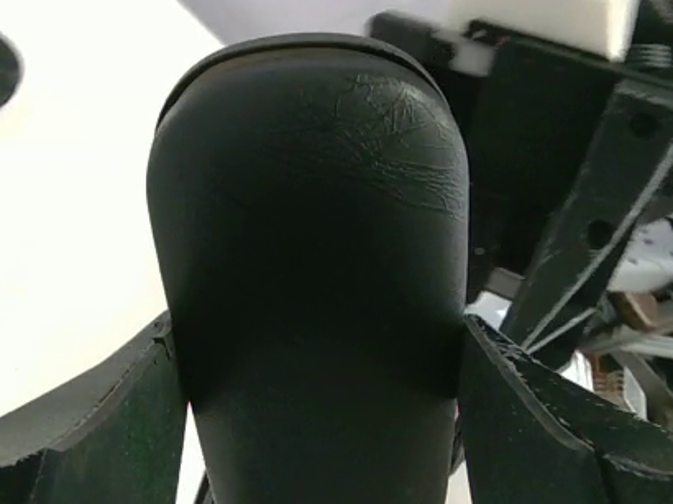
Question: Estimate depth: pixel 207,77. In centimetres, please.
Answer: 11.2 cm

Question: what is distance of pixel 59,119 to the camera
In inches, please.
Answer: 18.9 in

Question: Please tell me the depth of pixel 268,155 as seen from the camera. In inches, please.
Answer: 4.4 in

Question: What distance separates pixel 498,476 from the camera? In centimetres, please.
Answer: 11.2 cm

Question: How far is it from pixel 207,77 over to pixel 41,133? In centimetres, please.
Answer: 40.3 cm

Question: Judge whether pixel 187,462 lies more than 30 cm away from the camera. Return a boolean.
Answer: true

